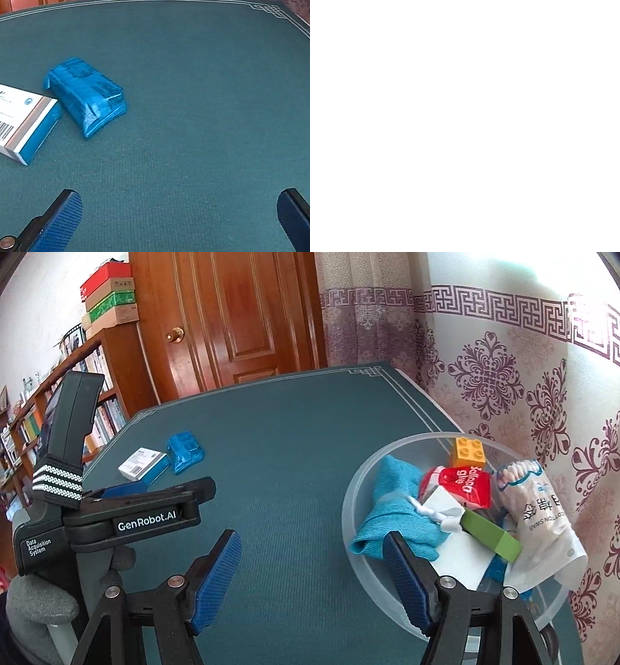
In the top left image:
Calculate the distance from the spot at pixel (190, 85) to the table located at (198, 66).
A straight line from the spot at pixel (190, 85) to the table located at (198, 66) would be 4.0 cm long.

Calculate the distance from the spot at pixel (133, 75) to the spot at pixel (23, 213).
A straight line from the spot at pixel (133, 75) to the spot at pixel (23, 213) would be 18.0 cm long.

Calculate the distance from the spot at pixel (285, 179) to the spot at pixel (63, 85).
A straight line from the spot at pixel (285, 179) to the spot at pixel (63, 85) would be 21.6 cm long.

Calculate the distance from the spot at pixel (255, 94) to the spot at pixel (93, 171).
A straight line from the spot at pixel (255, 94) to the spot at pixel (93, 171) would be 18.4 cm long.

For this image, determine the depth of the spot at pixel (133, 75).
The camera sees the spot at pixel (133, 75) at a depth of 26.1 cm.

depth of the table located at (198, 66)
The depth at the table located at (198, 66) is 27.5 cm.

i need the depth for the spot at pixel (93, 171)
The spot at pixel (93, 171) is at a depth of 18.1 cm.

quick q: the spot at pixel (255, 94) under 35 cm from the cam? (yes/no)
Yes

